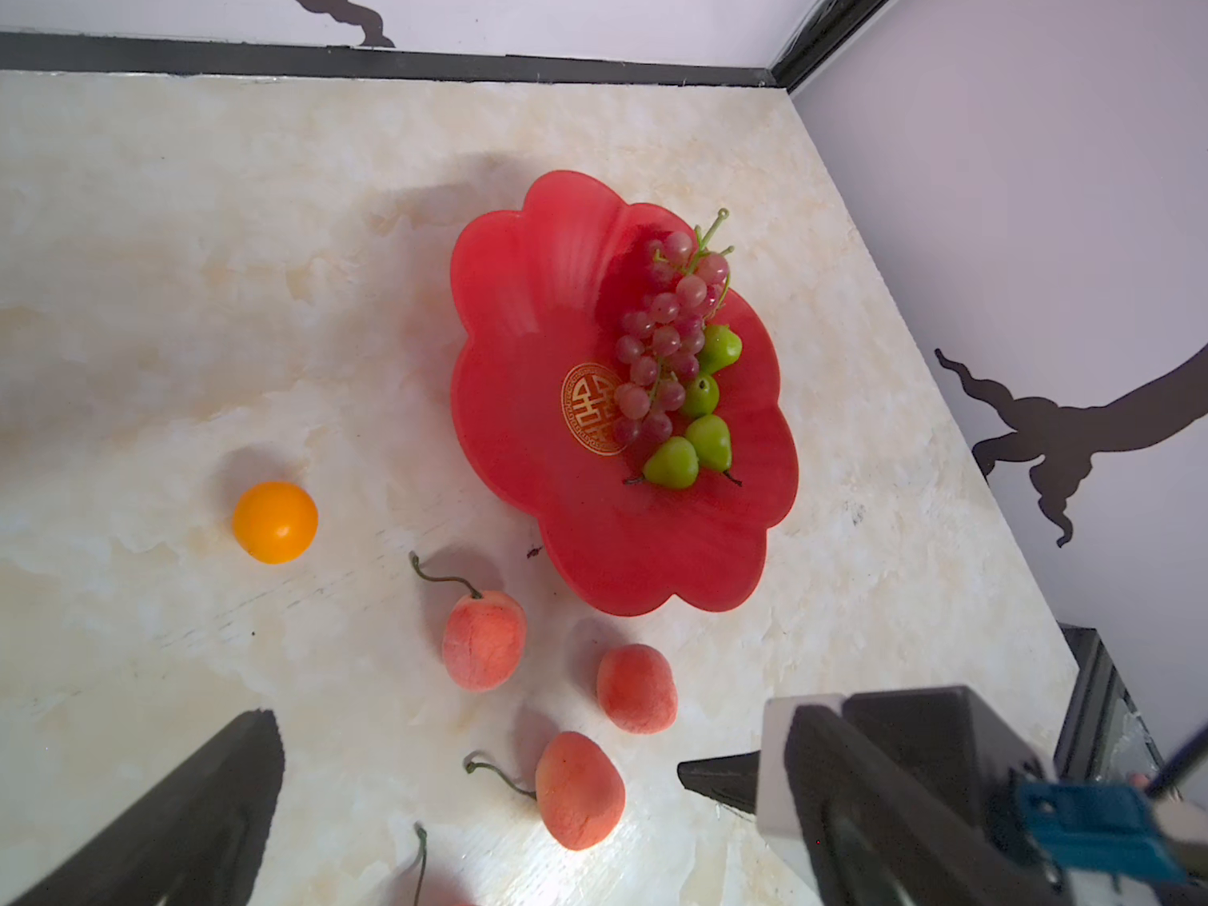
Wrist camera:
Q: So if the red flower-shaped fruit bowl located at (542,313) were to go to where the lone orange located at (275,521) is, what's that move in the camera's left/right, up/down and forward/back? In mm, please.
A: 111 mm left, 106 mm down, 131 mm back
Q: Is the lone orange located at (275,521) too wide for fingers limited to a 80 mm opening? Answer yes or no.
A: no
